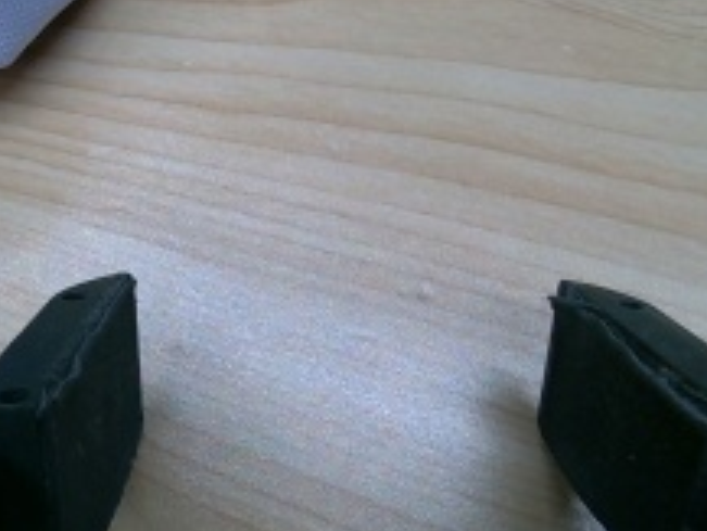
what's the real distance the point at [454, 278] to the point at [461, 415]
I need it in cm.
Looks like 2.4 cm.

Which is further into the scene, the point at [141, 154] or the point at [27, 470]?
That's the point at [141, 154].

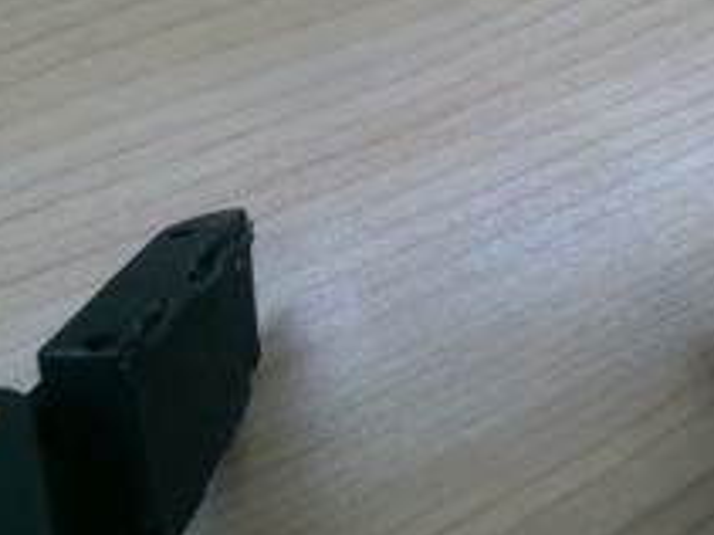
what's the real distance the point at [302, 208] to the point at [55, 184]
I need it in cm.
Looks like 4.1 cm.

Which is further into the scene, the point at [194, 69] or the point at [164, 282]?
That's the point at [194, 69].

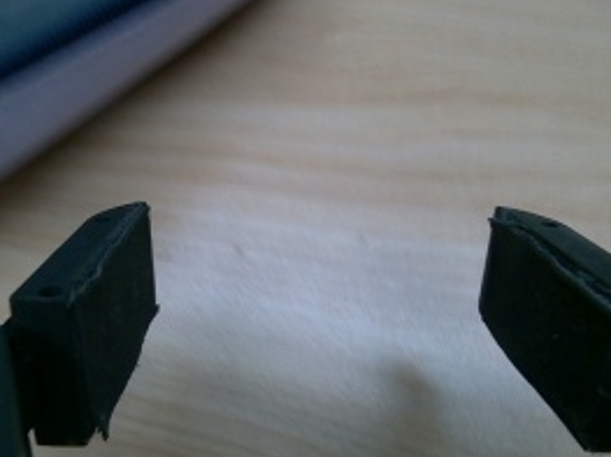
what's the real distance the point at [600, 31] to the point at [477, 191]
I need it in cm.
Looks like 9.6 cm.

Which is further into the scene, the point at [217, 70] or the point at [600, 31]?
That's the point at [600, 31].

